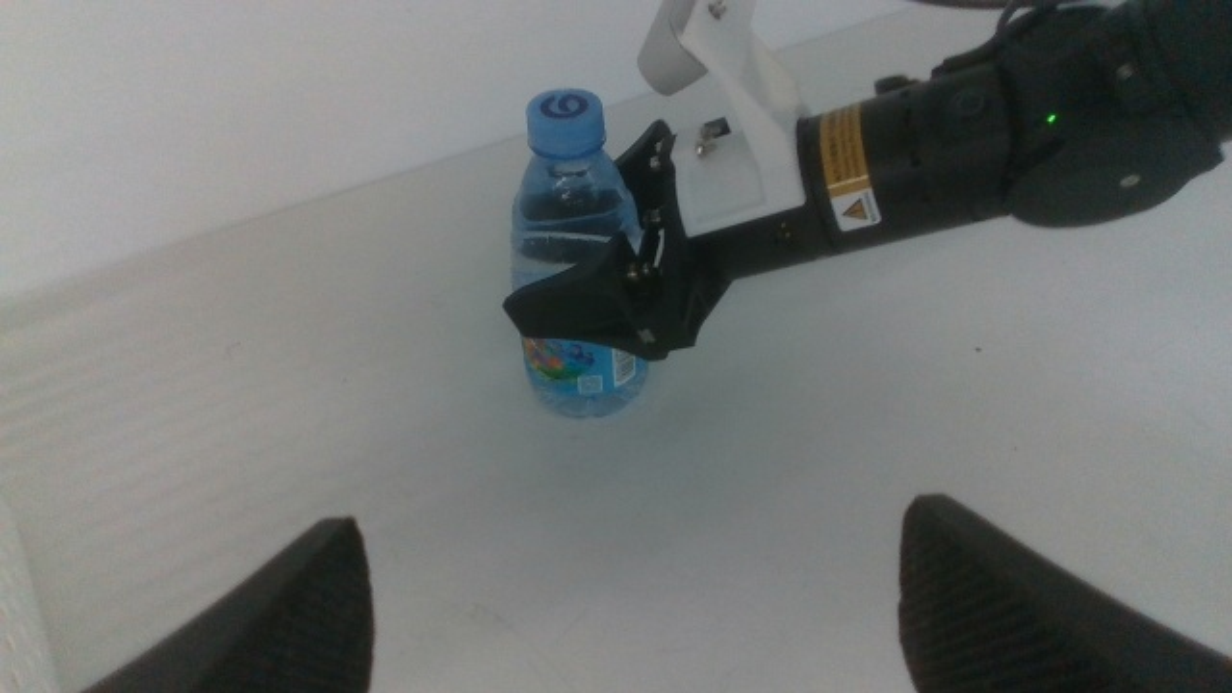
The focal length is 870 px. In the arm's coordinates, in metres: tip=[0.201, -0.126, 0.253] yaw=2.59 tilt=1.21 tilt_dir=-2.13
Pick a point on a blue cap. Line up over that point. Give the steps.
Blue cap: pixel (566, 124)
Going straight down, the gripper lands: below the image
Gap right in the image ≈ -0.021 m
Gap up in the image ≈ 0.252 m
Image right, in the arm's axes = (cos(yaw), sin(yaw)) = (cos(2.59), sin(2.59)) = (-0.852, 0.524)
Image up, in the arm's axes = (-sin(yaw), cos(yaw)) = (-0.524, -0.852)
Move = gap right × image right + gap up × image up = -0.021 × (-0.852, 0.524) + 0.252 × (-0.524, -0.852) = (-0.114, -0.226) m
Target = tip + move = (0.201, -0.126) + (-0.114, -0.226) = (0.087, -0.352) m
Distance to move = √((-0.114)² + (-0.226)²) = 0.253 m
Already lined up (within 0.02 m)? 0.253 ≥ 0.02, so no
